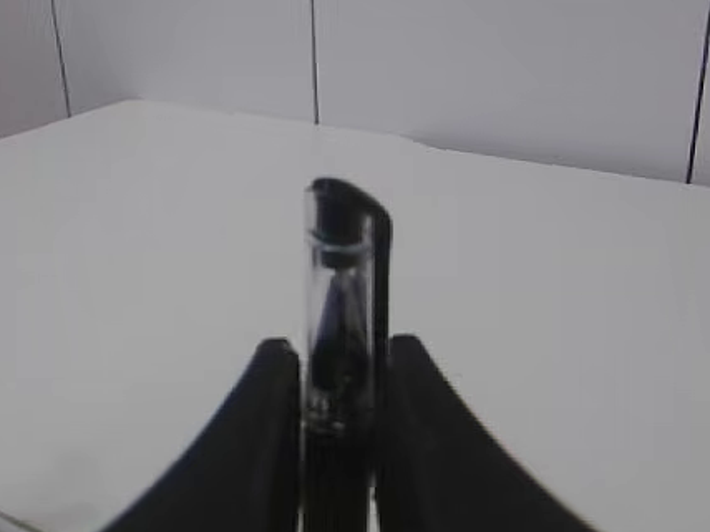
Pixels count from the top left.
So how far is point (x=70, y=25) from the pen seen at (x=340, y=373)? No need to be exact.

105cm

Estimate the distance between the camera and point (x=347, y=105). No need to be exact.

89cm

Need depth of point (x=251, y=83) from the camera. No need to be exact.

94cm

